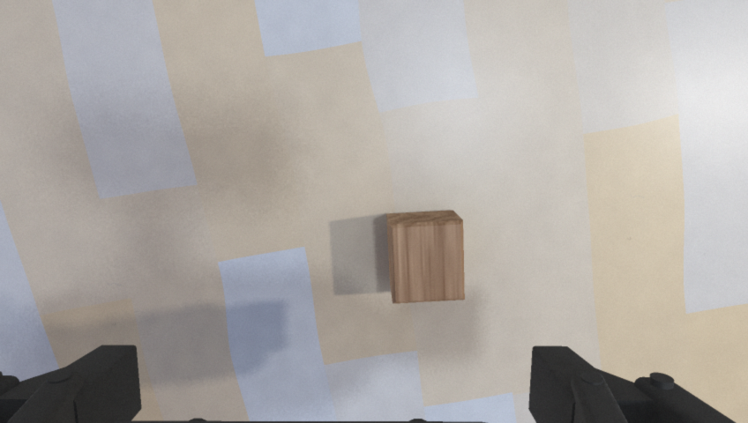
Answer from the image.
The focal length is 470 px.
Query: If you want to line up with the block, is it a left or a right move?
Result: Compared with the jaws, the block is off to the right.
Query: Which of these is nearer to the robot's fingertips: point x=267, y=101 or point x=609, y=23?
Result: The hand is nearer to either point x=267, y=101 or point x=609, y=23, and that one is point x=267, y=101.
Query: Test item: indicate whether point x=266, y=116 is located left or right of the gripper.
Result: To bring the tool in line with point x=266, y=116, nudge it left.
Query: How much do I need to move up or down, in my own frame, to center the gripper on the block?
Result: In the gripper frame, the vertical correction needed to align with the block is 1.8 centimetres up.
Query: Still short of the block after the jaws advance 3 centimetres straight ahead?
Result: yes
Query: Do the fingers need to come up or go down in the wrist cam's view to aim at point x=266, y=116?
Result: For pointing at point x=266, y=116, the required shift in the wrist image is up.
